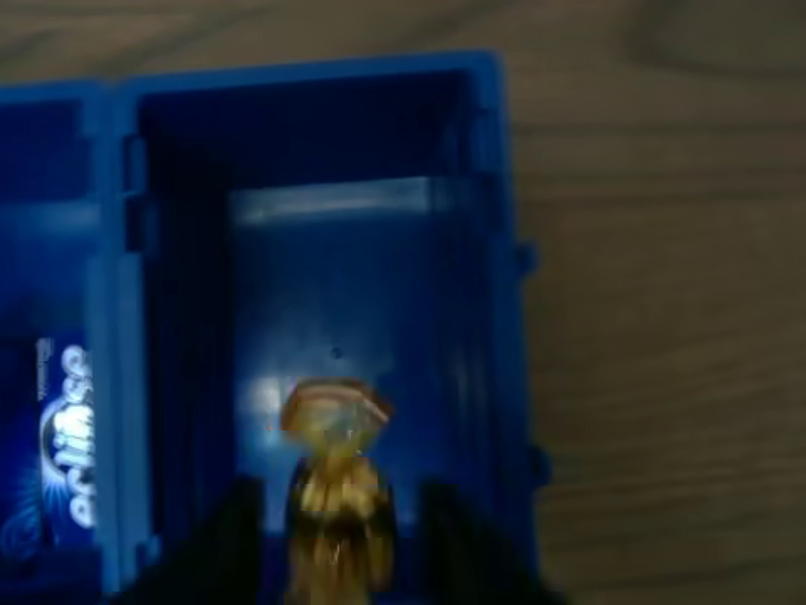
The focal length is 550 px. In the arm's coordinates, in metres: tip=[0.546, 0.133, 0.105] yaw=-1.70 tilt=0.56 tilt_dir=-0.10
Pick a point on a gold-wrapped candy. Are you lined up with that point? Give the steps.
Gold-wrapped candy: at (334, 441)
Spot straight below the gripper: (349, 476)
Gap right in the picture ≈ -0.002 m
Gap up in the picture ≈ 0.009 m
Picture right, in the arm's axes = (cos(yaw), sin(yaw)) = (cos(-1.70), sin(-1.70)) = (-0.129, -0.992)
Picture up, in the arm's axes = (-sin(yaw), cos(yaw)) = (0.992, -0.129)
Move = gap right × picture right + gap up × picture up = -0.002 × (-0.129, -0.992) + 0.009 × (0.992, -0.129) = (0.009, 0.001) m
New position = tip + move = (0.546, 0.133) + (0.009, 0.001) = (0.555, 0.134) m
Length of the move = √(0.009² + 0.001²) = 0.009 m
Lined up (within 0.02 m)? 0.009 < 0.02, so yes
